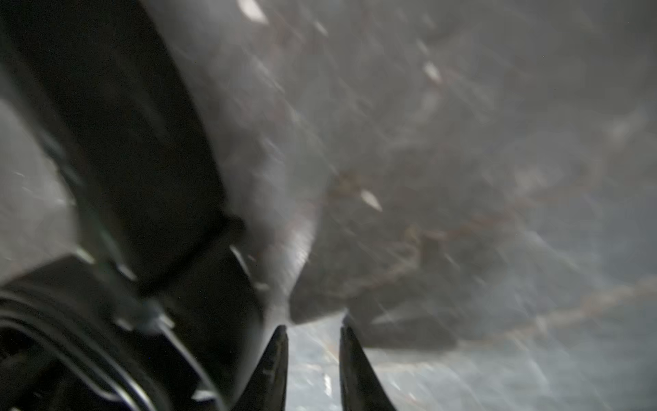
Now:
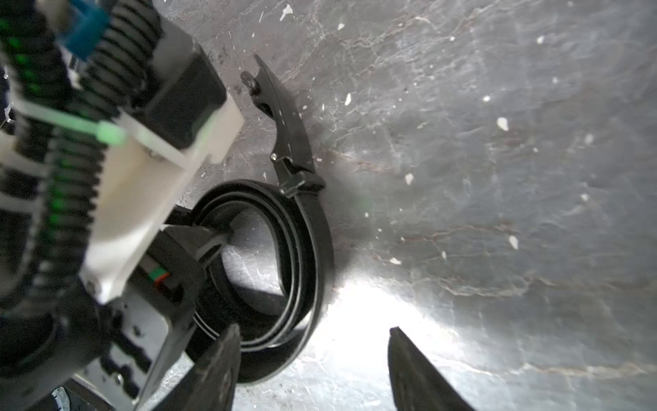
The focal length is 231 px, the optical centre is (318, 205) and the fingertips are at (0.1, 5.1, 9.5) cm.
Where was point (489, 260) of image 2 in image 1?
[355, 239]
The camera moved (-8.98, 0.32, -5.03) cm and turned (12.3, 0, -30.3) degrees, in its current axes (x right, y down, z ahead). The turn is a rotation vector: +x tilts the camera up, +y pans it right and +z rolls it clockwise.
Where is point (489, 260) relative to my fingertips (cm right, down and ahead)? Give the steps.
Match in image 1: (355, 239)
Lens distortion: small
With the camera's turn undone = (355, 239) rotated by (-12.3, 0, 30.3) degrees = (320, 305)
Disparity in x = 320 − 489 = -169 px
Pixels from centre = 320 − 318 = 2 px
Depth = (focal length × move right − pixels from centre × move ahead) / disparity = (231 × (-8.98) − 2 × (-5.03)) / (-169) = (-2074.38 − (-10.06)) / (-169) = -2064.32 / (-169) = 12.2 cm
Right of the camera ≈ 9.1 cm
Down from the camera ≈ 2.7 cm
Offset = (right, down, depth) − fingertips = (9.1, 2.7, 12.2) − (0.1, 5.1, 9.5) = (9.0, -2.4, 2.7) cm
Between the fingers? no
